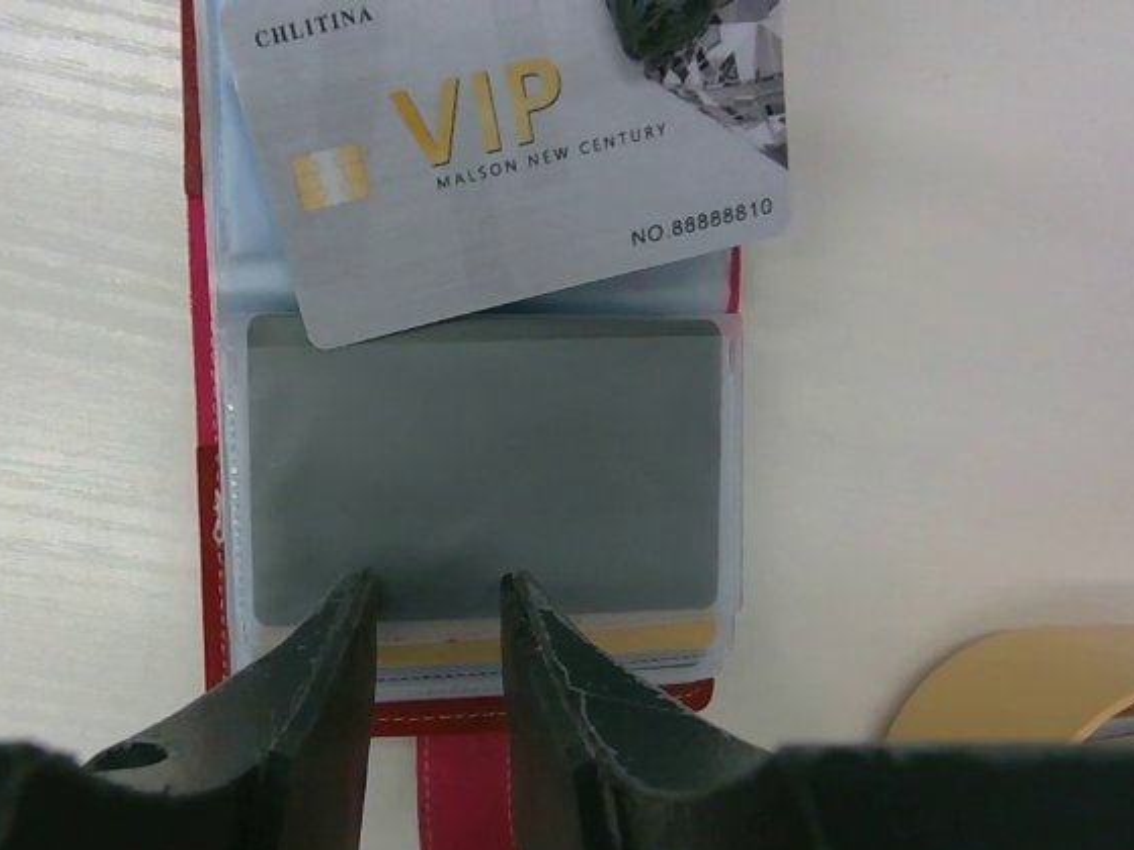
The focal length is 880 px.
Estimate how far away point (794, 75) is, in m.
0.173
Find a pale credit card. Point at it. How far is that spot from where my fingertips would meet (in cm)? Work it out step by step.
Where the fingertips would meet: at (435, 587), depth ≈ 15.0 cm
Pale credit card: at (505, 162), depth ≈ 14.3 cm
Ahead = object depth − fingertip depth = 14.3 − 15.0 = -0.7 cm
Right of the fingertips ≈ 1.1 cm
Down from the fingertips ≈ -7.0 cm
Straight-line distance = √(ahead² + right² + down²) = √((-0.7)² + 1.1² + (-7.0)²) = 7.1 cm
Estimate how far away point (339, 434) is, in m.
0.149
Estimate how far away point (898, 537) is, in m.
0.192
